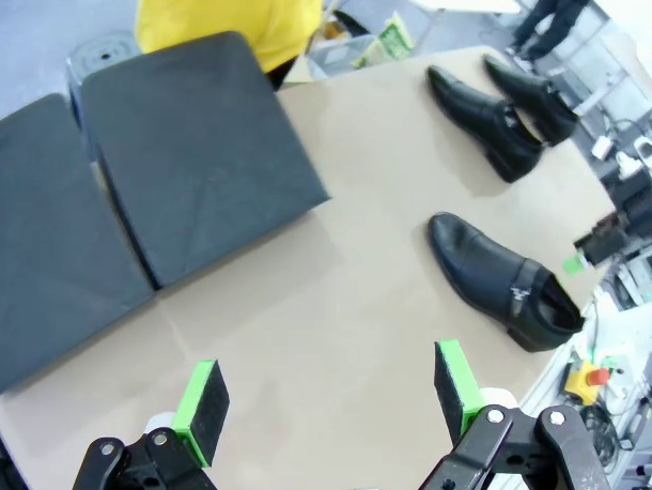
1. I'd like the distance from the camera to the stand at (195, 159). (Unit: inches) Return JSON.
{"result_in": 15.0}
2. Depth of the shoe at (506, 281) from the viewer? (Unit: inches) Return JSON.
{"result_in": 19.0}
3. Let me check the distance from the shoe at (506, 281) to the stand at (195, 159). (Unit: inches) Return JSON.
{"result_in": 16.3}
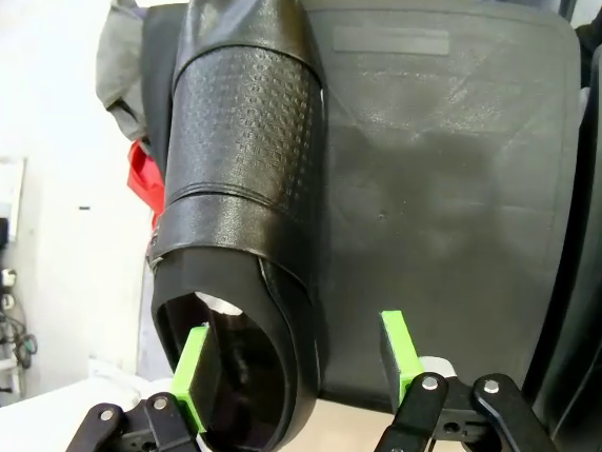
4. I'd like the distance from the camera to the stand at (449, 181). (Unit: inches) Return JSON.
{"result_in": 7.5}
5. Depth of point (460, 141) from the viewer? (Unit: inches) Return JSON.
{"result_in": 7.3}
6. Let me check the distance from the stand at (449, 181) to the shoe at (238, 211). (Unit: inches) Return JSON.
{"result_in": 4.5}
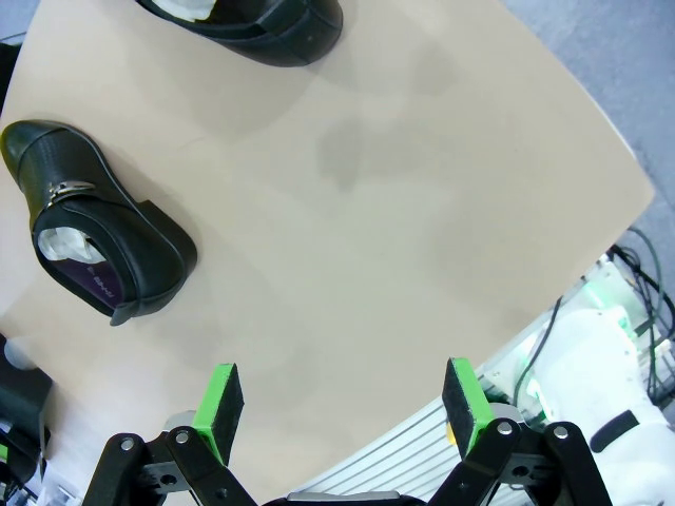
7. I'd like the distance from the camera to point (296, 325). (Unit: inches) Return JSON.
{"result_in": 14.1}
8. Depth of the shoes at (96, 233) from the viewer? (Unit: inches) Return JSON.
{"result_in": 10.0}
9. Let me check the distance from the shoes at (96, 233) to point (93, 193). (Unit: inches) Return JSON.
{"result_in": 1.4}
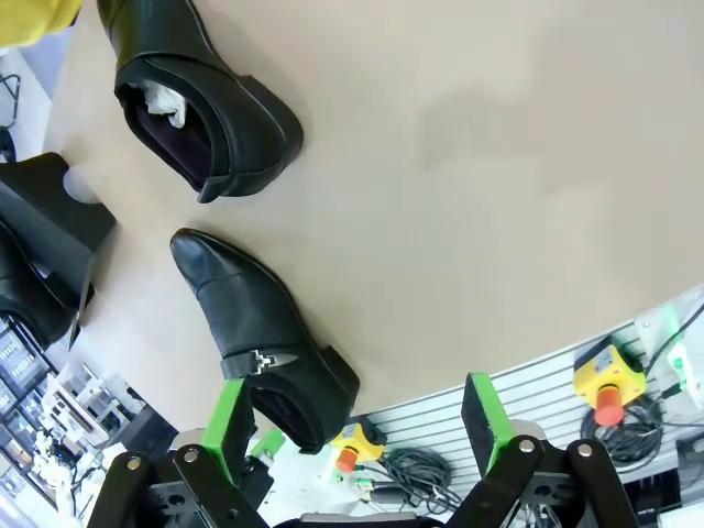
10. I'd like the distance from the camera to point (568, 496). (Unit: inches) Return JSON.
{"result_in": 3.2}
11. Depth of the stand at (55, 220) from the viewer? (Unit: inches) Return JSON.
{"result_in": 15.9}
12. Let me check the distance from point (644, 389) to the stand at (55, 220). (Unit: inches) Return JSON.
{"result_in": 30.7}
